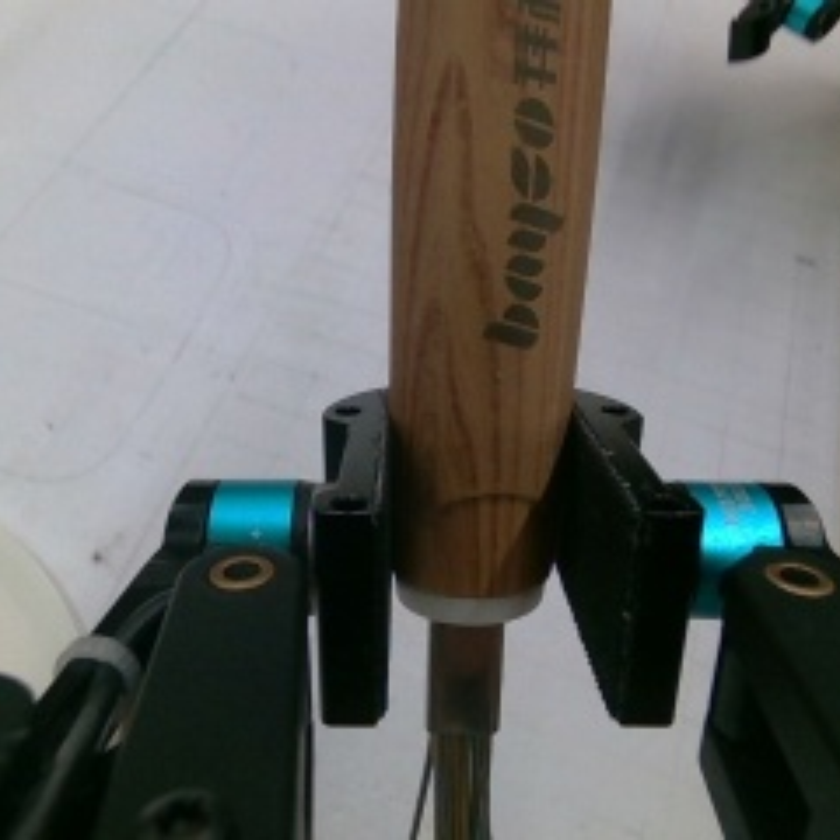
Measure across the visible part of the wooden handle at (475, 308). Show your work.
Real span ~ 2.0 cm
Edge pixels: (394, 304), (580, 314)
Apparent span = sqrt((580 - 394)**2 + (314 - 304)**2) = 186 px
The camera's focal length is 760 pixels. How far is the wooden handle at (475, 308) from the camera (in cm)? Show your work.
Distance = focal length * real span / apparent span = 760 * 2.0 / 186 = 8.2 cm
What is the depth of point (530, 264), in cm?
7.9
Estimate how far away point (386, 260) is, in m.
0.349
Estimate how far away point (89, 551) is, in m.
0.268
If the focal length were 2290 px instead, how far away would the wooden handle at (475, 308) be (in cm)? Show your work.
Distance = focal length * real span / apparent span = 2290 * 2.0 / 186 = 24.6 cm
